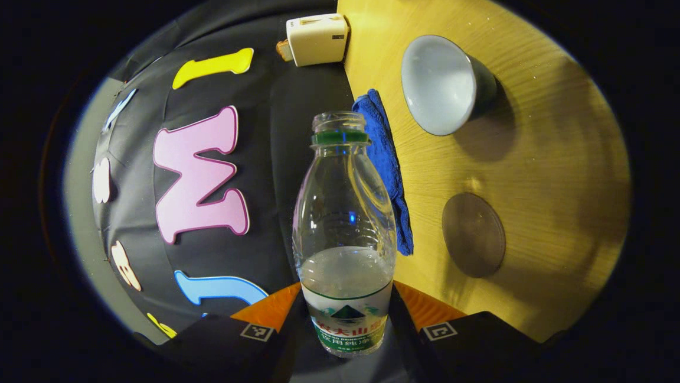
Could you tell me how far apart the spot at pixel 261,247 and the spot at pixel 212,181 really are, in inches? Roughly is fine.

Approx. 8 in

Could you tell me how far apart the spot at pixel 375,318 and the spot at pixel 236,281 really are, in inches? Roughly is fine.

Approx. 17 in

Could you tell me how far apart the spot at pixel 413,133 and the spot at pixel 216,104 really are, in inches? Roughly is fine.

Approx. 19 in

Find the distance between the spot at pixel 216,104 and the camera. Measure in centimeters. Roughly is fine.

Approx. 38 cm

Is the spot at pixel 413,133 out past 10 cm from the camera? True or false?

True

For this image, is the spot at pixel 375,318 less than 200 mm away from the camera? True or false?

True

